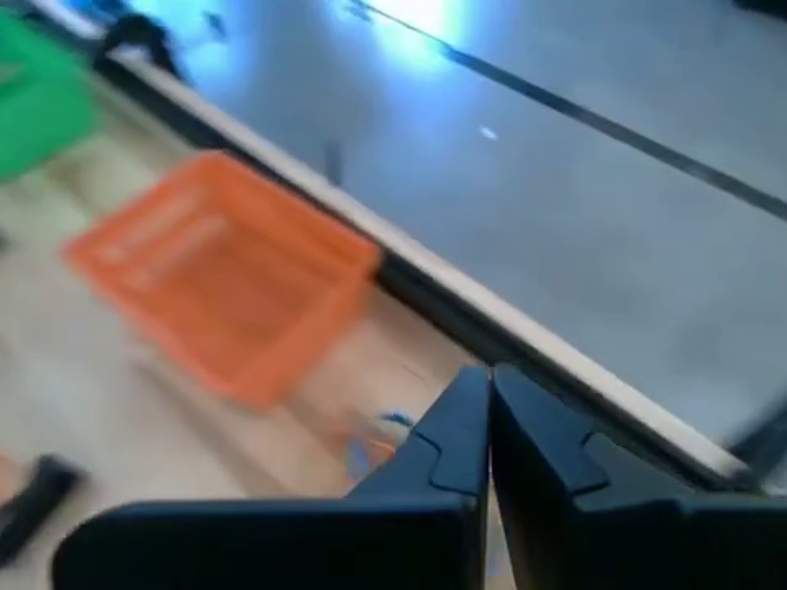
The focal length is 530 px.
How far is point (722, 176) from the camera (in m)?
1.65
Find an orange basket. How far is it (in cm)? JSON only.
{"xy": [233, 271], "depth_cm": 36.1}
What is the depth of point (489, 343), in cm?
31.1
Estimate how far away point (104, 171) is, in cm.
42.1
